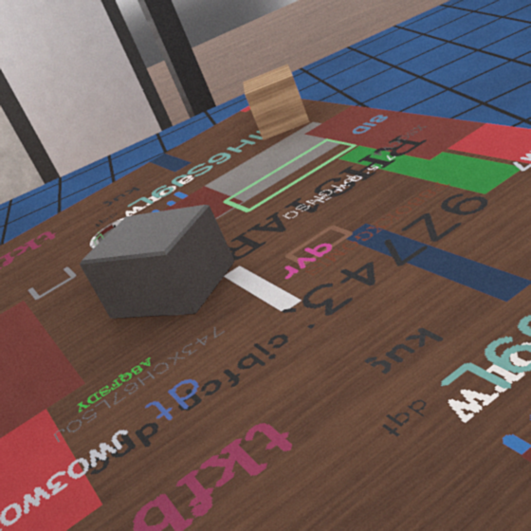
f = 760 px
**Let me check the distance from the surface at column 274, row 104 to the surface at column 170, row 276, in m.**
0.20

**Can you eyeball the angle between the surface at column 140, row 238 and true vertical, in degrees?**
90

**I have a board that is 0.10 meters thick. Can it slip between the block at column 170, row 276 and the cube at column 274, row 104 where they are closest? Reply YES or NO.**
YES

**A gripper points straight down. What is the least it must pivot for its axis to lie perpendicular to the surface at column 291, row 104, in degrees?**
90

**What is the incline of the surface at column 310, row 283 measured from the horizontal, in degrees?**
0

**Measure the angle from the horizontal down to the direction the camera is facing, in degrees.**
27

